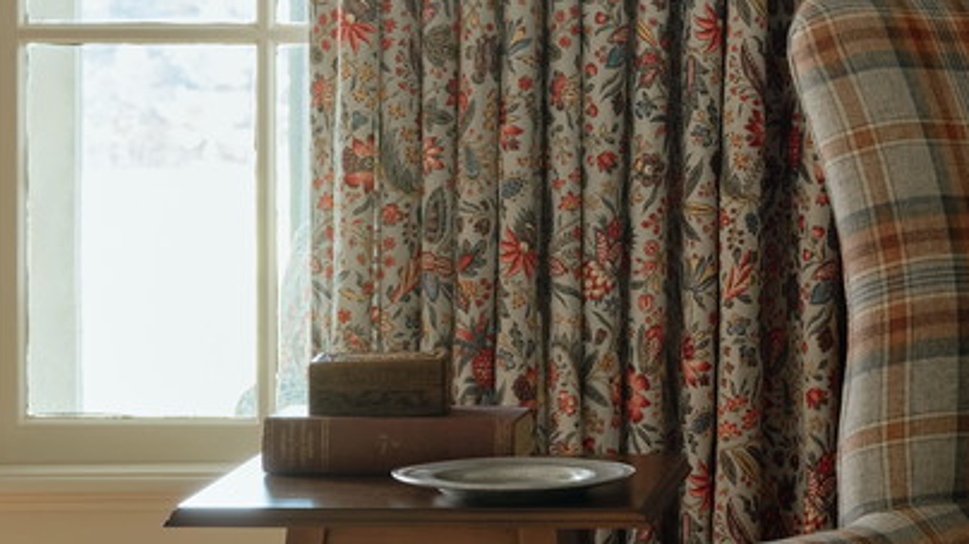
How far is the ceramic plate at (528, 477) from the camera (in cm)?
234.0
